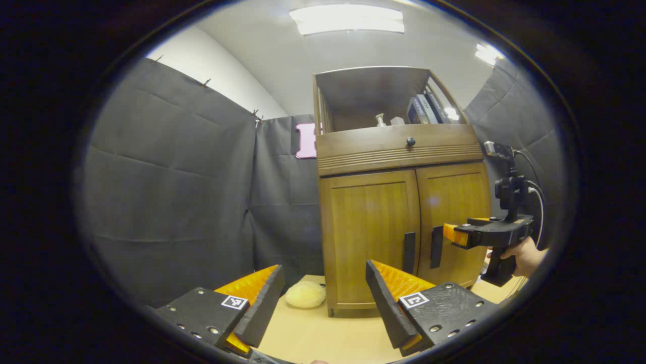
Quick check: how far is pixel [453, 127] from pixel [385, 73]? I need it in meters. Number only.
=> 0.508
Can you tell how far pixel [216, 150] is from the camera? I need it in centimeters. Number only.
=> 100.2
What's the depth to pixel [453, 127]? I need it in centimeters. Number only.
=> 35.3
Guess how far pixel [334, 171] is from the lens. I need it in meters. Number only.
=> 0.448
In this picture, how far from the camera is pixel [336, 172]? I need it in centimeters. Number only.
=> 44.7
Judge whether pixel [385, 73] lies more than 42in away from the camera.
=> no
